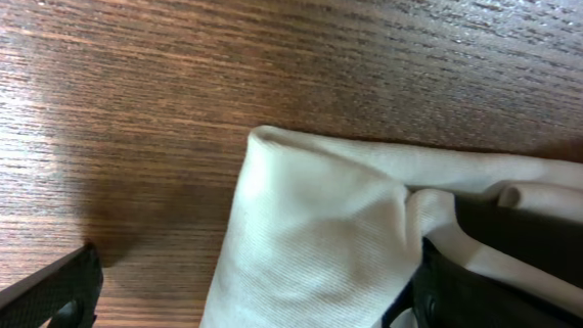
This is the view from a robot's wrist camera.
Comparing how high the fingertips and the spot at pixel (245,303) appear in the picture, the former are higher.
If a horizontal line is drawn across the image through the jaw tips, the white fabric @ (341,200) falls above it.
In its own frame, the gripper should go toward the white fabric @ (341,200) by 2.2 centimeters right and 2.3 centimeters up.
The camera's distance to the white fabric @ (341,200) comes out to 8.3 centimeters.
